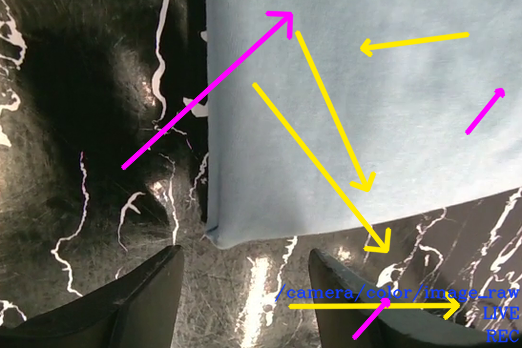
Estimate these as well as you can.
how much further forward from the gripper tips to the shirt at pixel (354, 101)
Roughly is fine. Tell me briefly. 4 cm forward.
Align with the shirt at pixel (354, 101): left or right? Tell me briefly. Right, no doubt.
